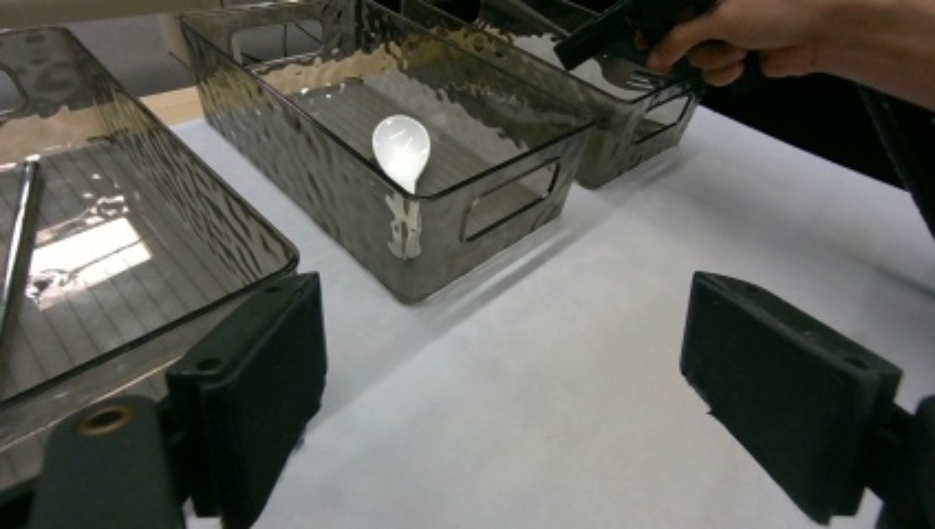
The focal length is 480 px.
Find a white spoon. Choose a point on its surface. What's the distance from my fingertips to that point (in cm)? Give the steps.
Where the fingertips would meet: pixel (508, 296), depth ≈ 11.4 cm
White spoon: pixel (400, 148), depth ≈ 35.1 cm
Ahead = object depth − fingertip depth = 35.1 − 11.4 = 23.7 cm
Right of the fingertips ≈ -5.9 cm
Down from the fingertips ≈ -9.3 cm
Distance = √(ahead² + right² + down²) = √(23.7² + (-5.9)² + (-9.3)²) = 26.1 cm
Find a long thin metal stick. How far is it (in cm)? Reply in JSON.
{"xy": [20, 234], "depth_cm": 26.5}
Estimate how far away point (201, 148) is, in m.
0.35
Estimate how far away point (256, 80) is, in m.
0.28
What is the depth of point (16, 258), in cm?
25.3
